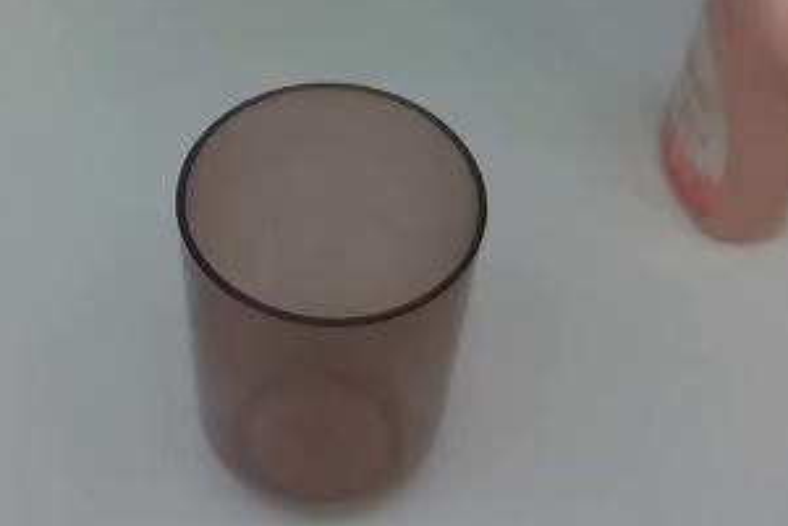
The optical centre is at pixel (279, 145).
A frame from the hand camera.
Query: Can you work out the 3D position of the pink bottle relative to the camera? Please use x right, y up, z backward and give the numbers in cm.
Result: (12.9, 3.4, -41.3)
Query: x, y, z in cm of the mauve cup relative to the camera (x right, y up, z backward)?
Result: (1.2, -1.5, -39.9)
